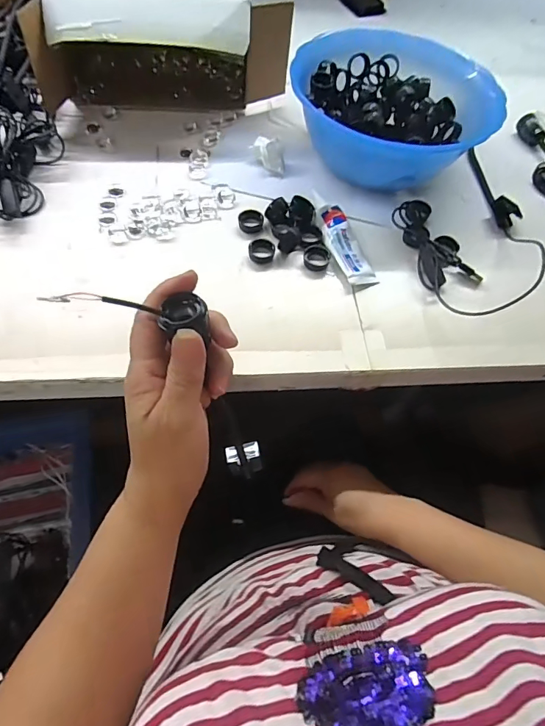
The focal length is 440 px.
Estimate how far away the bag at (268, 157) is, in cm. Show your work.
Edges: (273, 138), (273, 175)
True size ~ 4.7 cm
Apparent size = 175 - 138 = 37 px
Depth = focal length * true size / apparent size = 440 * 4.7 / 37 = 55.9 cm
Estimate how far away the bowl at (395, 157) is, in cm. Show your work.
Edges: (296, 96), (506, 97)
True size ~ 26.0 cm
Apparent size = sqrt((506 - 296)**2 + (97 - 96)**2) = 210 px
Depth = focal length * true size / apparent size = 440 * 26.0 / 210 = 54.5 cm
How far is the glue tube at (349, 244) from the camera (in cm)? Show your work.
Edges: (314, 189), (364, 287)
True size ~ 12.1 cm
Apparent size = sqrt((364 - 314)**2 + (287 - 189)**2) = 110 px
Depth = focal length * true size / apparent size = 440 * 12.1 / 110 = 48.4 cm
